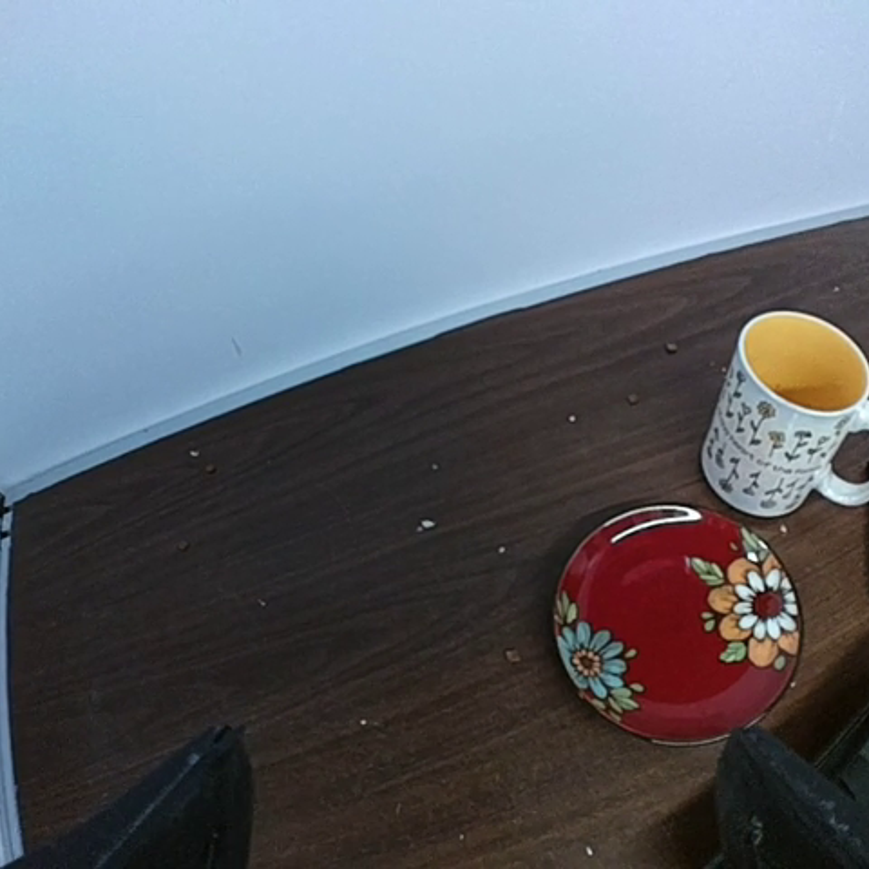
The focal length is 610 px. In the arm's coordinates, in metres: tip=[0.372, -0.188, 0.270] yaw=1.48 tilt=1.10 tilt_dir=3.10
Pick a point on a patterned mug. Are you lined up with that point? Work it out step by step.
Patterned mug: at (786, 439)
Where the gripper would land if it went straight down: (519, 836)
Offset right in the image ≈ 0.165 m
Offset up in the image ≈ 0.197 m
Image right, in the arm's axes = (cos(yaw), sin(yaw)) = (cos(1.48), sin(1.48)) = (0.091, 0.996)
Image up, in the arm's axes = (-sin(yaw), cos(yaw)) = (-0.996, 0.091)
Move = offset right · image right + offset up · image up = 0.165 · (0.091, 0.996) + 0.197 · (-0.996, 0.091) = (-0.181, 0.182) m
Target = tip + move = (0.372, -0.188) + (-0.181, 0.182) = (0.191, -0.006) m
Length of the move = √((-0.181)² + 0.182²) = 0.257 m
Lined up (within 0.02 m)? 0.257 ≥ 0.02, so no
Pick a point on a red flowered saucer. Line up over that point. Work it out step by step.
Red flowered saucer: at (678, 611)
Where the gripper would land if it went straight down: (519, 836)
Offset right in the image ≈ 0.101 m
Offset up in the image ≈ 0.133 m
Image right, in the arm's axes = (cos(yaw), sin(yaw)) = (cos(1.48), sin(1.48)) = (0.091, 0.996)
Image up, in the arm's axes = (-sin(yaw), cos(yaw)) = (-0.996, 0.091)
Move = offset right · image right + offset up · image up = 0.101 · (0.091, 0.996) + 0.133 · (-0.996, 0.091) = (-0.123, 0.113) m
Target = tip + move = (0.372, -0.188) + (-0.123, 0.113) = (0.249, -0.075) m
Length of the move = √((-0.123)² + 0.113²) = 0.167 m
Lined up already (within 0.02 m)? 0.167 ≥ 0.02, so no
